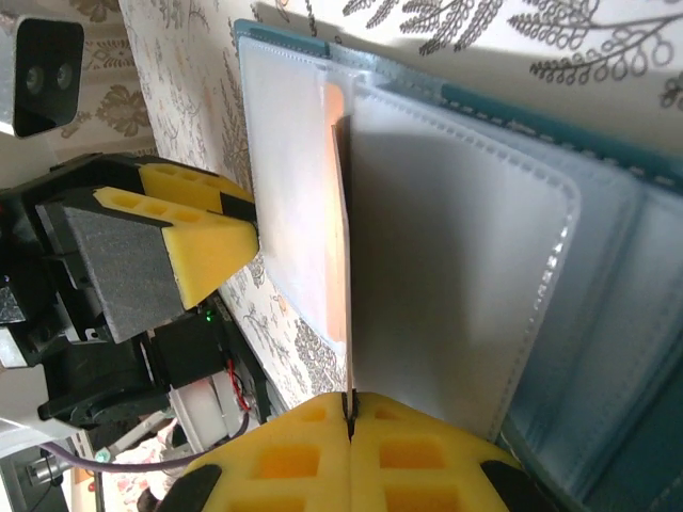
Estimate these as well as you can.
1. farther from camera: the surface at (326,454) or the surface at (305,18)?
The surface at (305,18).
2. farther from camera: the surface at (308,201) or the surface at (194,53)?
The surface at (194,53).
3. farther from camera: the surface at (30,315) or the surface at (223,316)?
The surface at (223,316).
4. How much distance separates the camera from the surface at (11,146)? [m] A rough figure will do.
Around 0.15 m.
